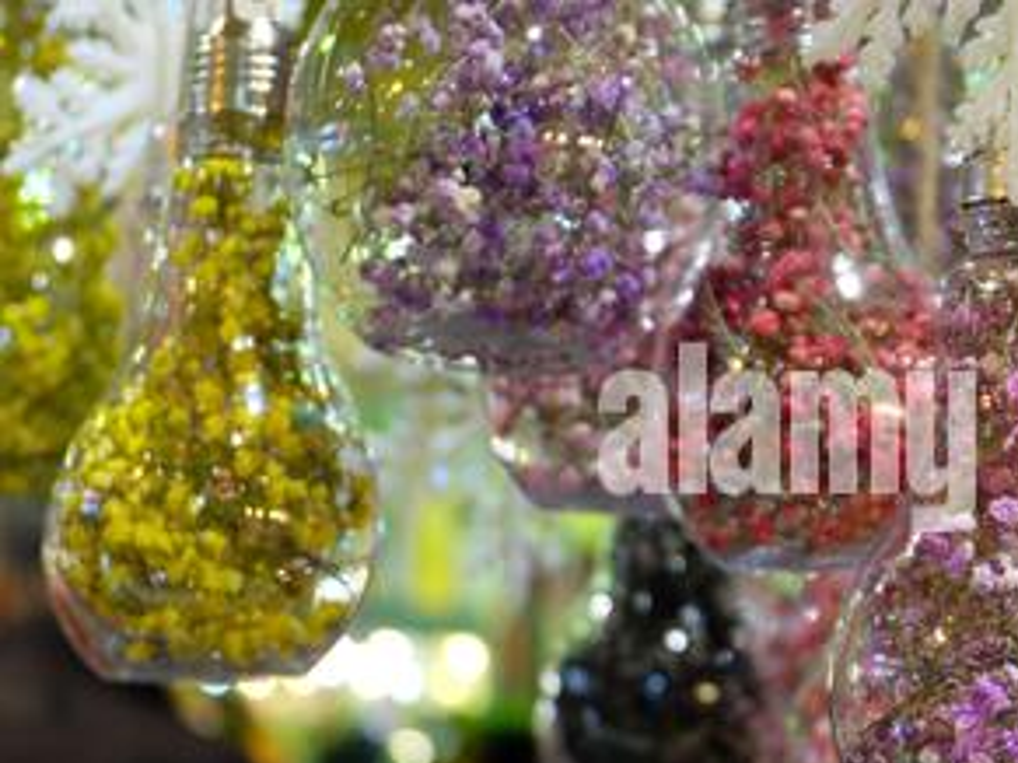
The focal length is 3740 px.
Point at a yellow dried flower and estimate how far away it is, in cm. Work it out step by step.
Position in the image: (218, 470)
Edge pixels: (204, 673), (239, 162)
Size in the image = √((239 − 204)² + (673 − 162)²) = 512 px
Actual size ≈ 10.9 cm
Depth = focal length × actual size ÷ size in the image = 3740 × 10.9 ÷ 512 = 79.6 cm
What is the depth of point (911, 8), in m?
0.711
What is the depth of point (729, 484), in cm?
79.0
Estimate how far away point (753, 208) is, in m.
0.801
